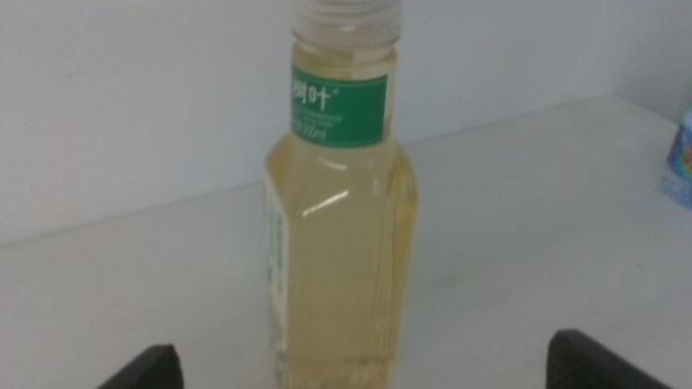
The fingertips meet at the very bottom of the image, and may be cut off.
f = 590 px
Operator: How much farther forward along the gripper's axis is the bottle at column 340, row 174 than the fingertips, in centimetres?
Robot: 12 centimetres.
